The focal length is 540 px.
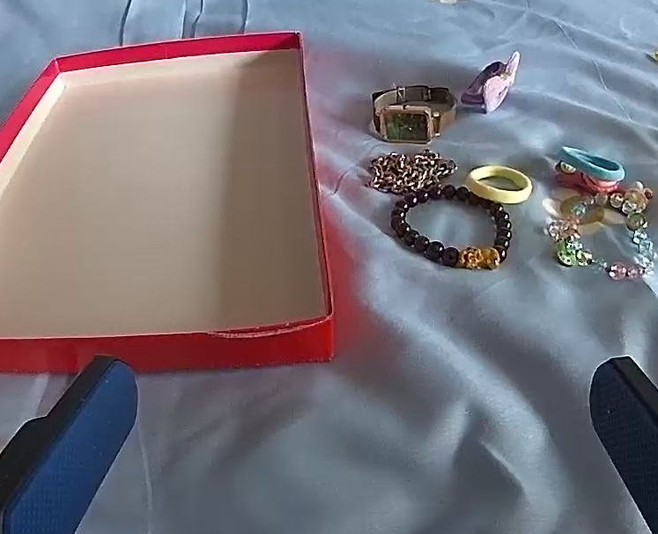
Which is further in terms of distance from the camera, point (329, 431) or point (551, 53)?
point (551, 53)

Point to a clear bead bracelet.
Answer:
(606, 237)

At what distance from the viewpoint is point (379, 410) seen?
194mm

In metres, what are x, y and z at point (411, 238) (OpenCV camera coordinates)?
(0.040, -0.013, 0.260)

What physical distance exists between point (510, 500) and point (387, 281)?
11.0 cm

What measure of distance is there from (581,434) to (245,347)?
13.0 cm

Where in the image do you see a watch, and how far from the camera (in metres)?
[408,114], 0.326 metres

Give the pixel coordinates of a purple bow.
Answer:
(493,88)

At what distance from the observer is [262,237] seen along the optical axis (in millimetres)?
273

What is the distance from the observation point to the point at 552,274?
0.233 metres

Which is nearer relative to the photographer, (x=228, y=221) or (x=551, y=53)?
(x=228, y=221)

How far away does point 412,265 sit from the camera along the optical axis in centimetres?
24.5

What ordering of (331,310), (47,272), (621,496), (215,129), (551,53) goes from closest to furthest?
1. (621,496)
2. (331,310)
3. (47,272)
4. (215,129)
5. (551,53)

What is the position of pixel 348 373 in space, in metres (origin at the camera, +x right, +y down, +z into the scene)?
(0.007, 0.042, 0.209)

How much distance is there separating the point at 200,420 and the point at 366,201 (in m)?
0.149

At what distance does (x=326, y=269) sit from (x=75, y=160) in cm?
21.0

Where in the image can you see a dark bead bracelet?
[451, 230]

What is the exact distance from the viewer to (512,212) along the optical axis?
10.68 inches

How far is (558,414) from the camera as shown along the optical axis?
7.13 inches

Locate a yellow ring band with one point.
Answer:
[500,184]

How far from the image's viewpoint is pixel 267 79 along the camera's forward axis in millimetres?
390

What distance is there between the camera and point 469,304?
8.84 inches
